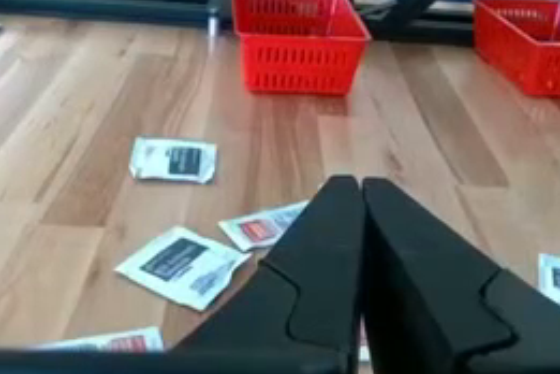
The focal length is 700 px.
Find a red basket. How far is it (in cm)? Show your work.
Position in the image: (312, 59)
Opposite edges: (241, 38), (365, 44)
Span in the image = √((365 − 241)² + (44 − 38)²) = 124 px
True span ≈ 10.6 cm
Depth = focal length × true span ÷ span in the image = 700 × 10.6 ÷ 124 = 59.8 cm
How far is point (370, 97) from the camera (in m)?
0.622
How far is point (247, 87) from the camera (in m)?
0.612
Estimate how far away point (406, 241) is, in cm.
8.2
